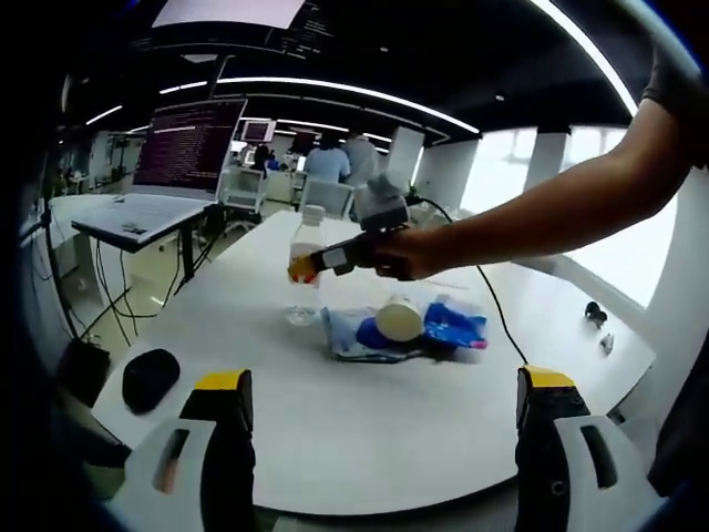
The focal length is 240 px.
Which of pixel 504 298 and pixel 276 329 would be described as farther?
pixel 504 298

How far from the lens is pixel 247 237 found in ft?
2.18

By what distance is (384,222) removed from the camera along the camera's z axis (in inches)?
11.66

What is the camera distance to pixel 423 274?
0.973 ft

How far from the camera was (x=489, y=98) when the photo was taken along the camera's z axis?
267.4 cm

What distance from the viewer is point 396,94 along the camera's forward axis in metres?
3.42

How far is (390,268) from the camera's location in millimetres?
329

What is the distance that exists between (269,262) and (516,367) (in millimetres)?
624

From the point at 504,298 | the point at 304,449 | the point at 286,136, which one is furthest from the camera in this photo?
the point at 286,136

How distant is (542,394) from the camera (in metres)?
0.07

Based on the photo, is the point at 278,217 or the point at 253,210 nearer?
the point at 278,217

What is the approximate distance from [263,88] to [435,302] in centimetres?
591.6

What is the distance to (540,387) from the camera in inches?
2.82

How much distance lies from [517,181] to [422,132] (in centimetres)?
320.1

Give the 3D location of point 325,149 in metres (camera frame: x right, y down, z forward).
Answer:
(-0.581, -1.387, 2.299)

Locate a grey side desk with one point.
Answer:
(142, 215)

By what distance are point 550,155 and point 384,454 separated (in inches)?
141.97

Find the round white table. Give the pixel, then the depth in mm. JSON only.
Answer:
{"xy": [366, 421], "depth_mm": 240}

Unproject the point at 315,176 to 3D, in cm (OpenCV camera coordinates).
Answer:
(-67.9, -106.1, 234.4)
